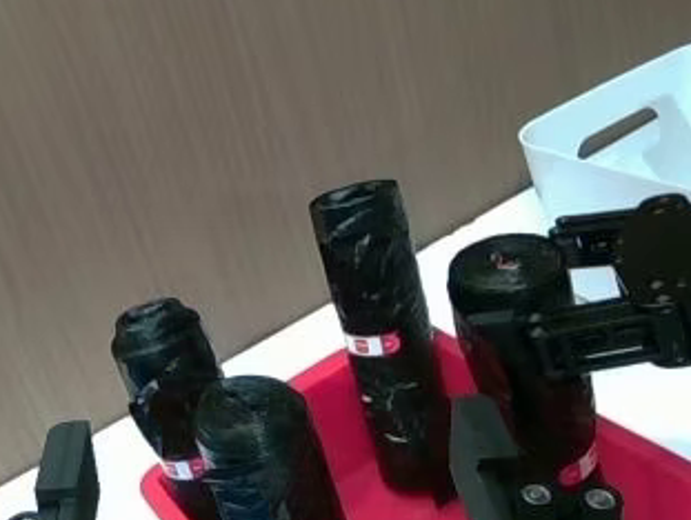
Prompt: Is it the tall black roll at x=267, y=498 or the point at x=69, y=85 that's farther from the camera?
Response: the point at x=69, y=85

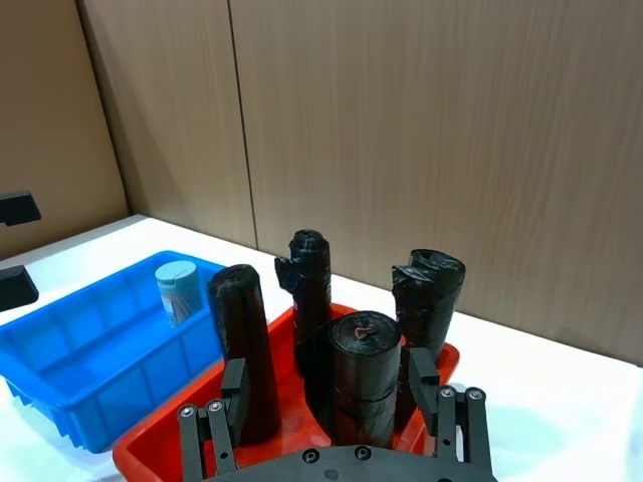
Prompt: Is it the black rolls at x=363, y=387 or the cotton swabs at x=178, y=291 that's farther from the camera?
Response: the cotton swabs

